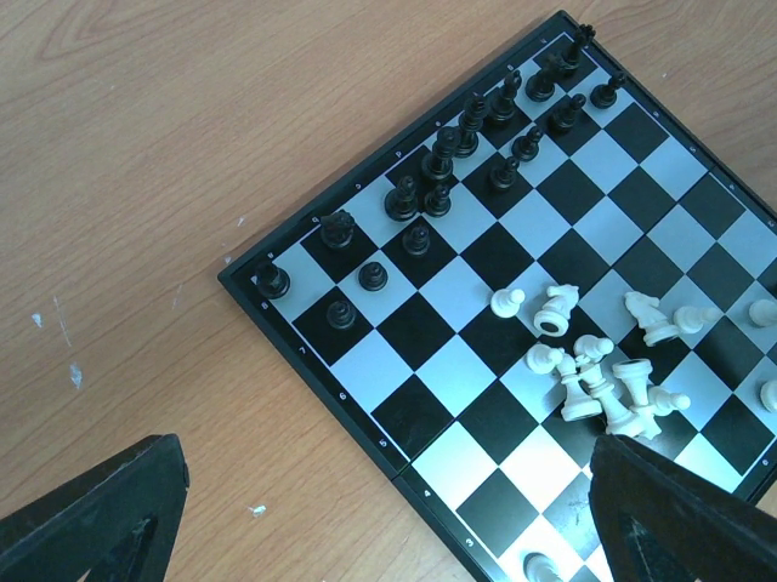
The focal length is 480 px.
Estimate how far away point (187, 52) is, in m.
0.30
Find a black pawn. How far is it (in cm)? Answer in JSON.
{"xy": [605, 93], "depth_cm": 28.8}
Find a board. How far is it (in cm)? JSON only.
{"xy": [624, 205], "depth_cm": 28.2}
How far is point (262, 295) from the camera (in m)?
0.25
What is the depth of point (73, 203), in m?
0.27
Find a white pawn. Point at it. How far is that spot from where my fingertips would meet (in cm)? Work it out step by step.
Where the fingertips would meet: pixel (387, 464), depth ≈ 9.5 cm
White pawn: pixel (505, 302), depth ≈ 25.4 cm
Forward = object depth - fingertip depth = 25.4 - 9.5 = 15.9 cm
Right of the fingertips ≈ 6.4 cm
Down from the fingertips ≈ -2.9 cm
Total distance = √(forward² + right² + down²) = √(15.9² + 6.4² + (-2.9)²) = 17.4 cm
